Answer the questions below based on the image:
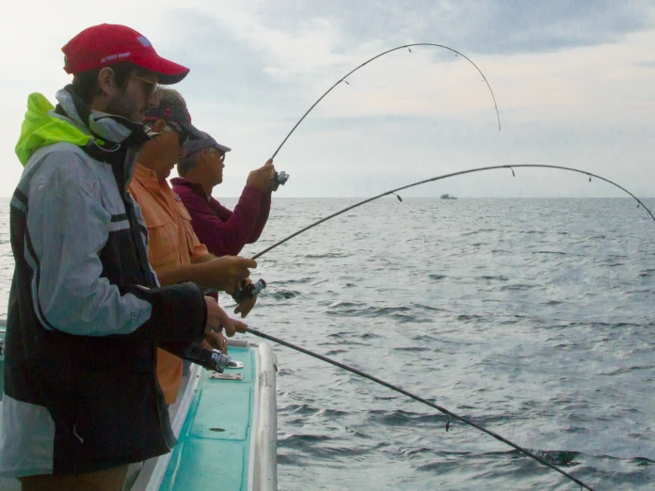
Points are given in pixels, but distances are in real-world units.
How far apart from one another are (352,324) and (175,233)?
773cm

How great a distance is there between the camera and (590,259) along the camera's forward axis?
21.1 metres

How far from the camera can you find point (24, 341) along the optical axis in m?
1.49

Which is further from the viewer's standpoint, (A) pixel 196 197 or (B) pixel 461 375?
(B) pixel 461 375

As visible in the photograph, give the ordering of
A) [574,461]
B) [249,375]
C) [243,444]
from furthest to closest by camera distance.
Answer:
[574,461], [249,375], [243,444]

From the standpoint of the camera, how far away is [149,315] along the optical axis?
4.94 ft

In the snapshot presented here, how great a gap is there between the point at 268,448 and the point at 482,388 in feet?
14.2

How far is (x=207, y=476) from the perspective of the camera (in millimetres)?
2418

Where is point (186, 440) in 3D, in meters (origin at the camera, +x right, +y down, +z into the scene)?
(-0.51, 0.71, 2.72)

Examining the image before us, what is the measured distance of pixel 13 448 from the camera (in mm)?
1484

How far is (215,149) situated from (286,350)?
466 centimetres

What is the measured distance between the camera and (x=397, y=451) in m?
5.06

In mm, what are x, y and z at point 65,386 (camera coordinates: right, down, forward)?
(-513, 275, 1471)

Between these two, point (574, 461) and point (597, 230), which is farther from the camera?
point (597, 230)

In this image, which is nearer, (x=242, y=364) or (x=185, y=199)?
(x=185, y=199)

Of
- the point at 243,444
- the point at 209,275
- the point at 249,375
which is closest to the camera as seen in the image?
the point at 209,275

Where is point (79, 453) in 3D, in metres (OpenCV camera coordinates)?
(-0.49, 0.41, 1.48)

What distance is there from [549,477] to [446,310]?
660 cm

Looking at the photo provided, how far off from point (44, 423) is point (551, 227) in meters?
41.6

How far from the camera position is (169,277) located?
206cm

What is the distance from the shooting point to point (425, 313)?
10962 millimetres

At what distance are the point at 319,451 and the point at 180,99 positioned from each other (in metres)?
3.12

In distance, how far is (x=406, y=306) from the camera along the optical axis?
38.8 feet
